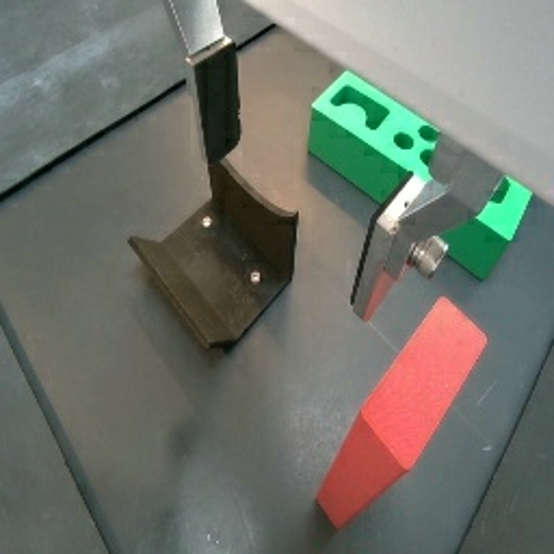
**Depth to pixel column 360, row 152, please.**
Approx. 37.4 cm.

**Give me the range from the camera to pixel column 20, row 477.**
Approx. 23.7 cm.

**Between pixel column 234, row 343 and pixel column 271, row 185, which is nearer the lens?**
Pixel column 234, row 343.

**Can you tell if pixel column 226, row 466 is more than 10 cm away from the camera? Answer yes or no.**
Yes.

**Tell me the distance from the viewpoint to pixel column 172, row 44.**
Approx. 47.7 cm.

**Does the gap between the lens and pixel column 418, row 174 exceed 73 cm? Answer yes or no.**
No.

